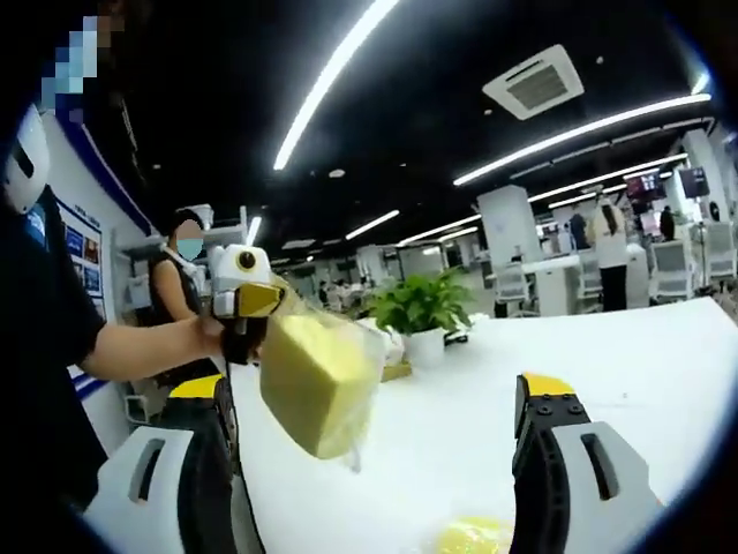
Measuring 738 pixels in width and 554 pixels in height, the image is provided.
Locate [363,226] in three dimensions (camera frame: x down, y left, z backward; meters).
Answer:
(-1.051, 0.155, -5.483)

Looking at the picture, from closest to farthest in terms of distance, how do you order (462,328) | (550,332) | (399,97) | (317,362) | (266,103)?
(317,362) < (550,332) < (462,328) < (266,103) < (399,97)

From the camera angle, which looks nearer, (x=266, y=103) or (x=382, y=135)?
(x=266, y=103)

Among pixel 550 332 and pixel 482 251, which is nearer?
pixel 550 332

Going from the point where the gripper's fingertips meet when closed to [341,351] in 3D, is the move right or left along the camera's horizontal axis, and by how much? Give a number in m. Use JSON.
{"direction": "left", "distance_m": 0.027}

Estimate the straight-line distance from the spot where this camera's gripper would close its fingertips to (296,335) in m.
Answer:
0.06

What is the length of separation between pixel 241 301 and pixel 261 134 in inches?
109.84

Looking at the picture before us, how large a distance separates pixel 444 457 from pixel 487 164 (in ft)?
13.48

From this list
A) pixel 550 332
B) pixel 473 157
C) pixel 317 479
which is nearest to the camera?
pixel 317 479

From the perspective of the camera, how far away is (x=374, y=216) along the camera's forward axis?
539.3 centimetres

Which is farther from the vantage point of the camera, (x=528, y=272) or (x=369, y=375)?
(x=528, y=272)

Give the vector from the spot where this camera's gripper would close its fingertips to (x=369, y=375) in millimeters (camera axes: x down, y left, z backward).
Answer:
(-1, 12, 7)

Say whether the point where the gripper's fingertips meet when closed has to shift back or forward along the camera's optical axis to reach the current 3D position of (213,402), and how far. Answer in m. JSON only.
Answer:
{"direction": "back", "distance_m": 0.057}

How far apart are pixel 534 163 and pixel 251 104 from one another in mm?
4941

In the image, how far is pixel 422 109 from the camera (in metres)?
2.24

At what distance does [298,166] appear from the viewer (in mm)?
3075

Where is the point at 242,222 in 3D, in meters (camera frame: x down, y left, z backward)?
(-0.487, 1.225, -2.076)

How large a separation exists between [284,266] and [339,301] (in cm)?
158.4

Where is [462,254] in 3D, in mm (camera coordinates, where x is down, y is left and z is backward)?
(-421, -2091, -5250)

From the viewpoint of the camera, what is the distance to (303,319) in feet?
0.47

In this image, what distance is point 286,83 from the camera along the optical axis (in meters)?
1.59

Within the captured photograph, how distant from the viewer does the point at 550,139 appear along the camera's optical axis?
7.993 feet

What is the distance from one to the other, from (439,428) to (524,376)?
0.44m

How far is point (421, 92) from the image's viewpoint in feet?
6.48

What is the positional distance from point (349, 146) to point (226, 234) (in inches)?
73.89

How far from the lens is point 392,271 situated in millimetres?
5493

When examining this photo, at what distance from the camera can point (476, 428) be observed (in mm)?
376
